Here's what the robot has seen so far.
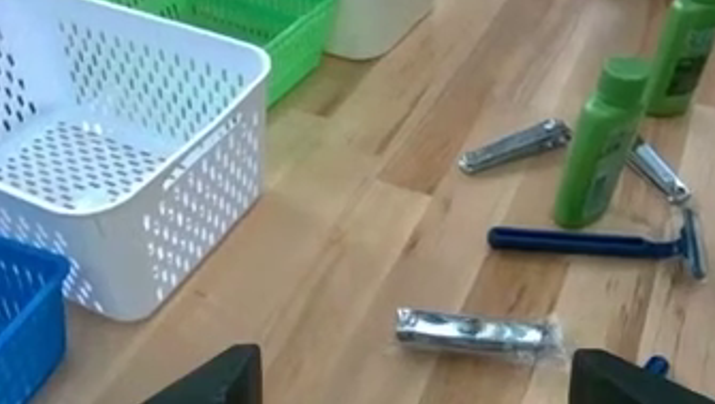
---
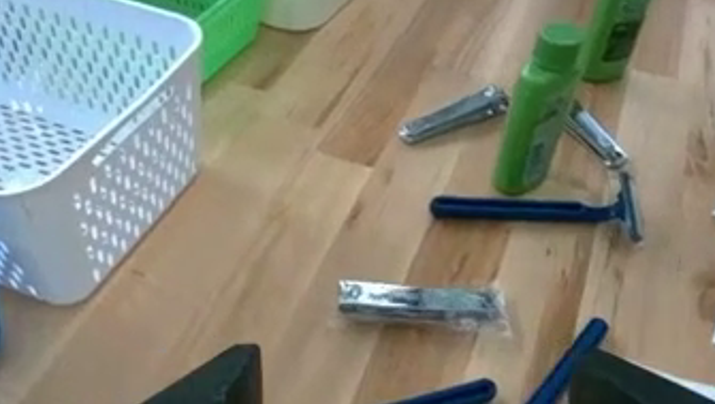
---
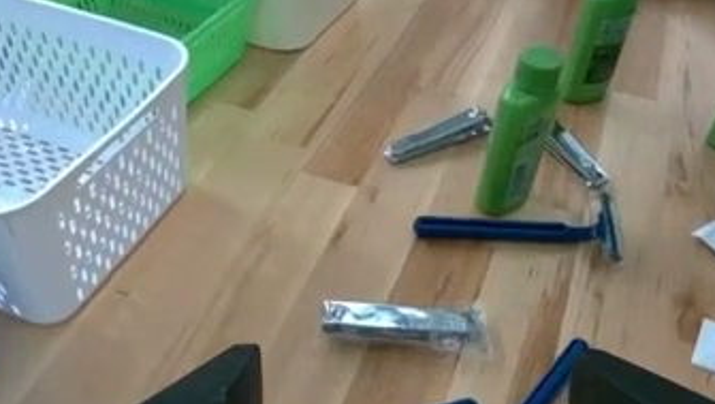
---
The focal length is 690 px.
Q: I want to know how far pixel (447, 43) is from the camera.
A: 21.6 inches
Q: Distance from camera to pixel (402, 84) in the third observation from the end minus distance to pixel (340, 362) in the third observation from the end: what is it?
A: 7.2 inches
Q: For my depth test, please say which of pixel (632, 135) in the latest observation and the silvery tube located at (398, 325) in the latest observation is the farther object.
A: Pixel (632, 135) in the latest observation
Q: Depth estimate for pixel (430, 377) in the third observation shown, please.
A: 12.7 inches
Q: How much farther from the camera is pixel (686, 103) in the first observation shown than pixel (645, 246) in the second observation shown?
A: 4.1 inches
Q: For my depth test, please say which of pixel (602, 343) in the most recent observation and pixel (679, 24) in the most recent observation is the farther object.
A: Pixel (679, 24) in the most recent observation
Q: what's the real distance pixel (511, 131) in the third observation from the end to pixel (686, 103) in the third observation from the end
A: 5.0 inches
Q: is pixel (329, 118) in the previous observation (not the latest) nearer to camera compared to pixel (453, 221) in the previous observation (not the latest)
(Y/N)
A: N
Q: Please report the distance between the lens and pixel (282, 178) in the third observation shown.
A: 16.7 inches
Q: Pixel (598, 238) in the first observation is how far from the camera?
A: 15.2 inches
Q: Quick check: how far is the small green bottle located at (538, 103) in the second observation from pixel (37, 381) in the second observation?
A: 10.9 inches
